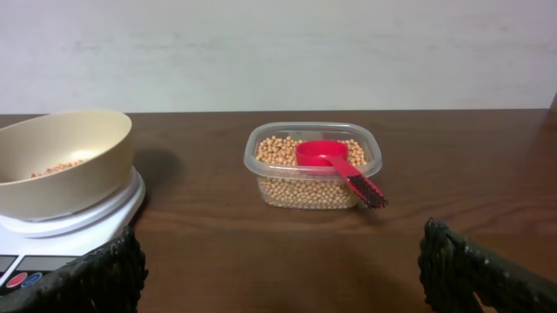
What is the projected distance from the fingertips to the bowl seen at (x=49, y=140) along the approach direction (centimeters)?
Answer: about 26.5 cm
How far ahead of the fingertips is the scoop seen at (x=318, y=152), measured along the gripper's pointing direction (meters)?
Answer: about 0.255 m
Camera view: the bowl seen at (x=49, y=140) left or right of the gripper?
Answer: left
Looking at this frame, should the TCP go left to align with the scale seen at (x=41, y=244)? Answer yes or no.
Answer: yes
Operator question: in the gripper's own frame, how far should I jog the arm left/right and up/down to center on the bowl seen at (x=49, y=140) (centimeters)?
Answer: 29.7 cm to the left, 6.3 cm down
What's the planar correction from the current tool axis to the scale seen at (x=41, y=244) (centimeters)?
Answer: 24.1 cm to the left, 13.1 cm down
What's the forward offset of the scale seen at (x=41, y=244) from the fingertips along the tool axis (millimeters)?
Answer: about 148 mm
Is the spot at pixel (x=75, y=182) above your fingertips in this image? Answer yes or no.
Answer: yes
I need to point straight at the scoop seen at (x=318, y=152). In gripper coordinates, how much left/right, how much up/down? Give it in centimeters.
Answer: 5.2 cm to the right, 7.4 cm down
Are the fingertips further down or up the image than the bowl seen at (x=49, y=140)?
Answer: down
